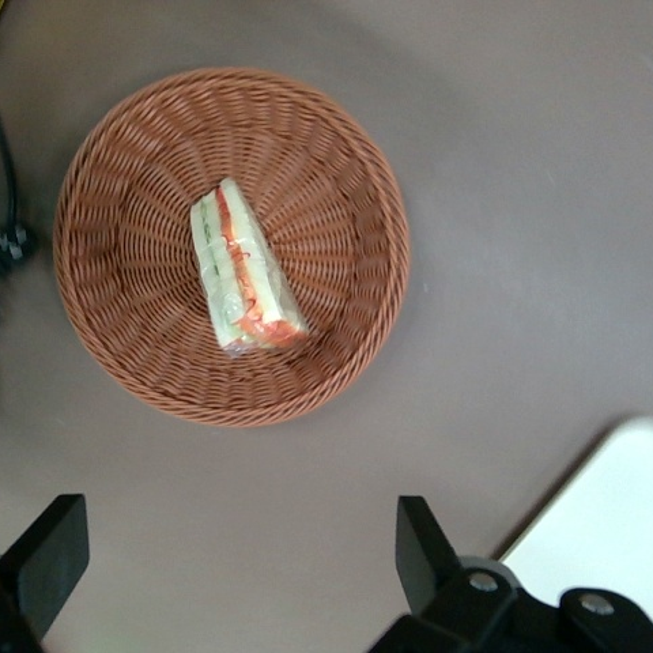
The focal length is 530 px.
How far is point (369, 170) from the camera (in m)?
0.405
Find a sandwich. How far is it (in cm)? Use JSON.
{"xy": [244, 272], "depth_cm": 38.3}
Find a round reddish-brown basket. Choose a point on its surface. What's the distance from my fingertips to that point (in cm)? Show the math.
Where the fingertips would meet: at (246, 502), depth ≈ 16.3 cm
Round reddish-brown basket: at (120, 342), depth ≈ 46.9 cm
Forward = object depth − fingertip depth = 46.9 − 16.3 = 30.6 cm
Right of the fingertips ≈ -13.5 cm
Down from the fingertips ≈ -4.5 cm
Distance = √(forward² + right² + down²) = √(30.6² + (-13.5)² + (-4.5)²) = 33.7 cm
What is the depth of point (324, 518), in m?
0.544
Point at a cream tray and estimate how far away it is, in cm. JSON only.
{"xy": [642, 523], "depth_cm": 52.1}
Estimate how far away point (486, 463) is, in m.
0.519
